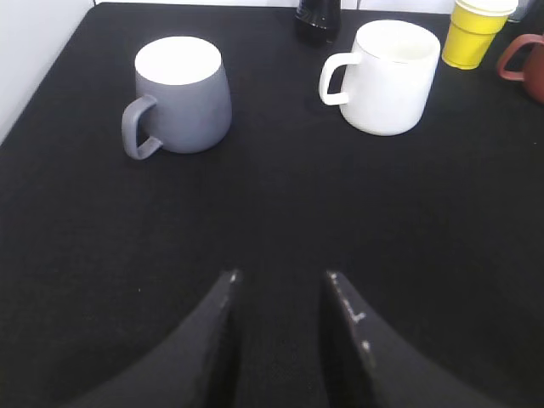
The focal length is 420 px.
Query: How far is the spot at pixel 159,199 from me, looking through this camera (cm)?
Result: 35.6 cm
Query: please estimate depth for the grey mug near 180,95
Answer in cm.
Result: 34.3 cm
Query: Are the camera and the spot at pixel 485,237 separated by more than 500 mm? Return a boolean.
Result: false
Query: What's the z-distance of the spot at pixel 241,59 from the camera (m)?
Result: 0.526 m
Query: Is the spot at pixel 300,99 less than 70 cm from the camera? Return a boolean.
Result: true
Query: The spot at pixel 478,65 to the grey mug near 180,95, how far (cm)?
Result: 40.1 cm
